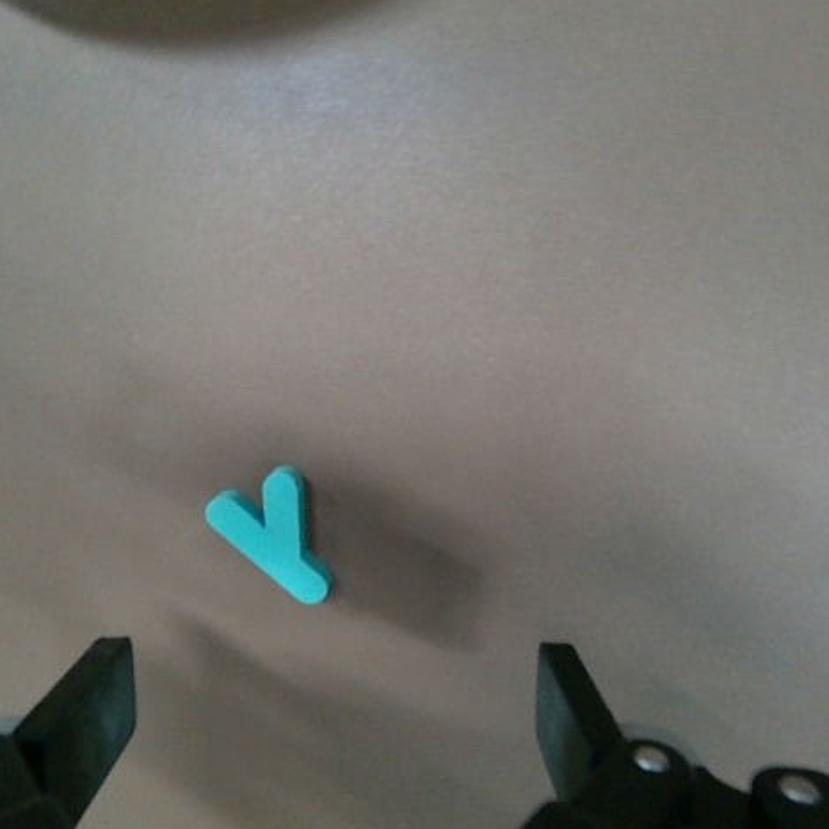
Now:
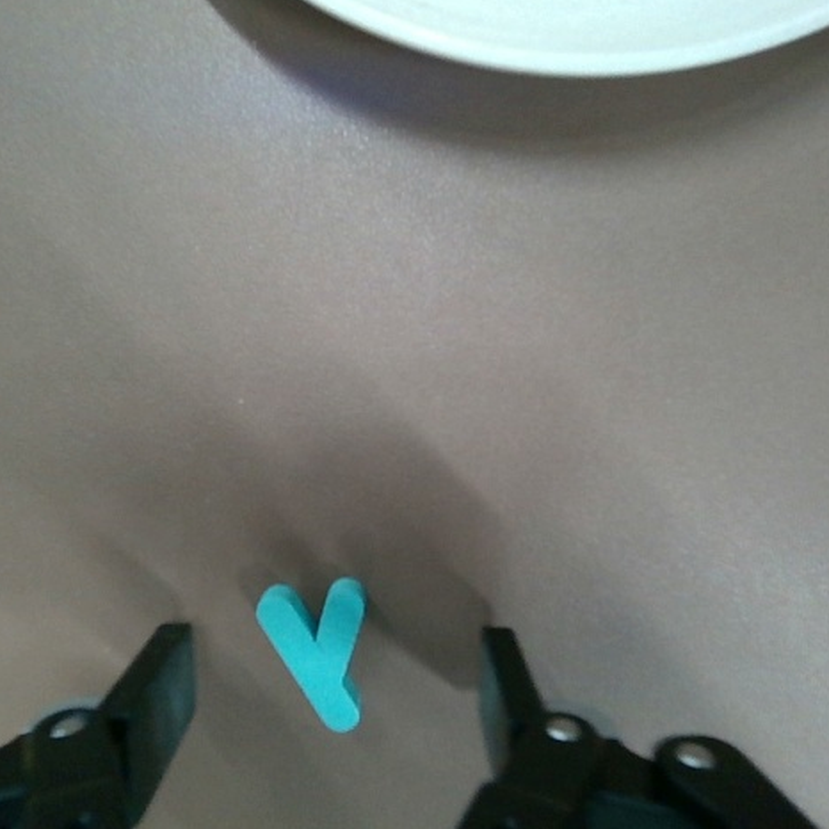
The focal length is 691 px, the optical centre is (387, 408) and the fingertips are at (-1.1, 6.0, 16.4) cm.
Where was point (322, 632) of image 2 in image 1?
[269, 518]
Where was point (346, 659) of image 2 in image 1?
[297, 535]
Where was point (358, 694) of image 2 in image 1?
[320, 564]
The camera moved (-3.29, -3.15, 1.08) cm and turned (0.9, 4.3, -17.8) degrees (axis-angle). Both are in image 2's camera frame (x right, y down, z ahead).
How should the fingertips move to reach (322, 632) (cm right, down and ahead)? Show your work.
In image 1: (269, 518)
Lens distortion: small
With the camera's turn undone = (269, 518) rotated by (-0.9, -4.3, 17.8) degrees = (185, 481)
Shift in y = 481 - 632 = -151 px
Pixels from centre = 481 - 408 = 73 px
Depth = (focal length * move down - pixels from centre * move ahead) / shift = (691 * (-3.15) - 73 * 1.08) / (-151) = (-2176.65 - 78.84) / (-151) = -2255.49 / (-151) = 14.9 cm
Right of the camera = (x - centre x) * depth / focal length = (322 - 387) * 14.9 / 691 = -1.4 cm
Down from the camera = (y - centre y) * depth / focal length = (632 - 408) * 14.9 / 691 = 4.8 cm
From the fingertips = (right, down, depth) - fingertips = (-1.4, 4.8, 14.9) - (-1.1, 6.0, 16.4) = (-0.3, -1.2, -1.5) cm
Is that point where the fingertips would close? maybe
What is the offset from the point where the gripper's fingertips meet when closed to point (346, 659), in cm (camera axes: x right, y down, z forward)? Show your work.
In image 1: (297, 535)
Lens distortion: small
With the camera's turn undone = (297, 535) rotated by (-0.9, -4.3, 17.8) degrees = (207, 506)
Shift in y = 506 - 659 = -153 px
Pixels from centre = 506 - 408 = 98 px
Depth = (focal length * move down - pixels from centre * move ahead) / shift = (691 * (-3.15) - 98 * 1.08) / (-153) = (-2176.65 - 105.84) / (-153) = -2282.49 / (-153) = 14.9 cm
Right of the camera = (x - centre x) * depth / focal length = (346 - 387) * 14.9 / 691 = -0.9 cm
Down from the camera = (y - centre y) * depth / focal length = (659 - 408) * 14.9 / 691 = 5.4 cm
From the fingertips = (right, down, depth) - fingertips = (-0.9, 5.4, 14.9) - (-1.1, 6.0, 16.4) = (0.2, -0.6, -1.5) cm
Is that point where the fingertips would close? yes
